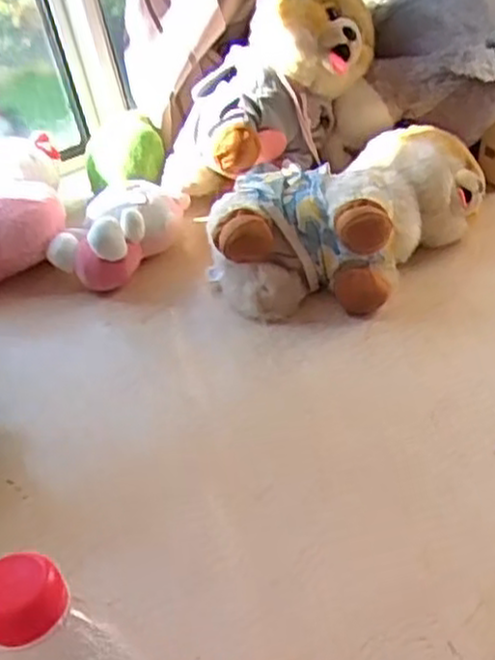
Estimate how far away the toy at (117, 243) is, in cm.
89.2
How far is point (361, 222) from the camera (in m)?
0.783
